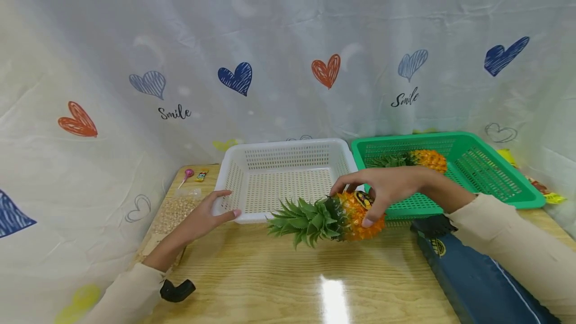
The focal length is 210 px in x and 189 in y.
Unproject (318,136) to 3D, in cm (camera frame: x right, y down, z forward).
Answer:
(8.3, -8.3, 63.1)

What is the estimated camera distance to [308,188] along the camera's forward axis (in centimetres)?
62.1

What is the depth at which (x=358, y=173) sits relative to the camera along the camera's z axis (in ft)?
1.17

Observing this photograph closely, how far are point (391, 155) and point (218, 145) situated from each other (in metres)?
0.51

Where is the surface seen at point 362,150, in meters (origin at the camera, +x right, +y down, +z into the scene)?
(0.201, -0.035, 0.602)

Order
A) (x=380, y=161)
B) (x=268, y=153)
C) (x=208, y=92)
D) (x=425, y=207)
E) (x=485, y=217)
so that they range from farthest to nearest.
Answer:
(x=268, y=153), (x=380, y=161), (x=208, y=92), (x=425, y=207), (x=485, y=217)

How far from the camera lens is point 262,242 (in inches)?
20.54

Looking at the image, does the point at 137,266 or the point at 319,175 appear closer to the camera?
the point at 137,266

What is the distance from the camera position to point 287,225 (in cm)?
32.7

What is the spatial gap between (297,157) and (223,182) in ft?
0.76

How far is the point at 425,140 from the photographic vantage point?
1.987ft

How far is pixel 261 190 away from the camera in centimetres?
62.8

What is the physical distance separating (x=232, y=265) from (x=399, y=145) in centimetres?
55.9

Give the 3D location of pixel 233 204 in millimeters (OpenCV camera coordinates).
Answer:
(-148, 123, 550)

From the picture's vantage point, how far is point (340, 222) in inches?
13.45

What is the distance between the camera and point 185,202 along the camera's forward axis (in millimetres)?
579

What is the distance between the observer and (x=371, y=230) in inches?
13.73

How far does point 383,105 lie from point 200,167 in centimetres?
59.7

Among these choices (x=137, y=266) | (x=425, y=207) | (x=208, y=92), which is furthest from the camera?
(x=208, y=92)

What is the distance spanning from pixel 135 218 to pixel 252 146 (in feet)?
1.18

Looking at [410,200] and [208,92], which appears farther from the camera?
[208,92]

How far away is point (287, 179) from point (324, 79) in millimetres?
326

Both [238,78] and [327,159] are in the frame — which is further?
[327,159]
